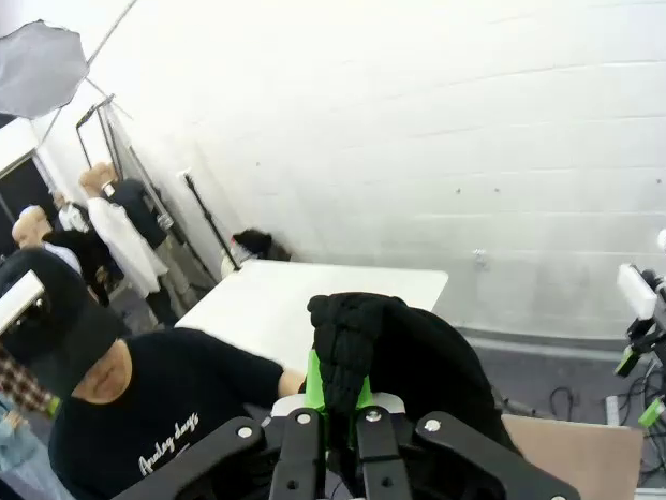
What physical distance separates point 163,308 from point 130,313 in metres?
1.081

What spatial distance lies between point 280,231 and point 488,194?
138.1cm

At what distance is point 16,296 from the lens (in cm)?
37.6

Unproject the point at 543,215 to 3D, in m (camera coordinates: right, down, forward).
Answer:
(0.894, -0.148, 1.479)

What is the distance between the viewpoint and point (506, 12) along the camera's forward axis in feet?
3.533

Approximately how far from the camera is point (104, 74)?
2.489 meters

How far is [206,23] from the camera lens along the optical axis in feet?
5.695

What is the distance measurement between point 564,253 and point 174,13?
7.822 feet

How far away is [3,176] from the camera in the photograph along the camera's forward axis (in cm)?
347.4

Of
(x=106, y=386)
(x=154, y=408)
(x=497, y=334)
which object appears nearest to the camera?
(x=106, y=386)

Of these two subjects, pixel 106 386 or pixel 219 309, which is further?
pixel 219 309

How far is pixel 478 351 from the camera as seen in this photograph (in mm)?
2039

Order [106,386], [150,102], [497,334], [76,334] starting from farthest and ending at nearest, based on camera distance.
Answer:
[150,102] → [497,334] → [106,386] → [76,334]

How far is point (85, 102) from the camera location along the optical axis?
9.098ft

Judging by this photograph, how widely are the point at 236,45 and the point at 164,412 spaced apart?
1760 millimetres

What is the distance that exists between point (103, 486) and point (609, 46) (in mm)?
1793

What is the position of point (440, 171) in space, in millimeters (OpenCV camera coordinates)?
(473, -347, 1642)

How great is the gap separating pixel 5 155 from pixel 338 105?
14.606ft

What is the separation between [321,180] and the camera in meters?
2.045

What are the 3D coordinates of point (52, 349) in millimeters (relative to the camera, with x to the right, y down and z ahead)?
(-380, 135, 415)

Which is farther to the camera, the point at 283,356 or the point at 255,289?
the point at 255,289

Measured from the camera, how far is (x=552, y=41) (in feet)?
3.451

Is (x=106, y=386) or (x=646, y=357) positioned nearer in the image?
(x=106, y=386)
